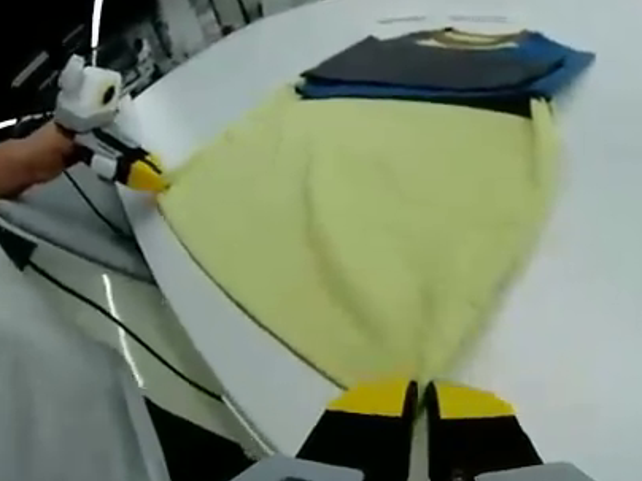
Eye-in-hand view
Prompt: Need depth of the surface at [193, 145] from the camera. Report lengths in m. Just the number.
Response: 0.430

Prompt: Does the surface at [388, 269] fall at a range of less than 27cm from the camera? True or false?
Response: True.

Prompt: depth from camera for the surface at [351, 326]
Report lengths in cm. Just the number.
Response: 15.5

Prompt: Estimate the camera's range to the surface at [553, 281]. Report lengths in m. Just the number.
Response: 0.120

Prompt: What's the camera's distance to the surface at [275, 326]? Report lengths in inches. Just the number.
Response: 6.9

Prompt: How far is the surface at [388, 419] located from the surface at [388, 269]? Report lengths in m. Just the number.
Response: 0.093

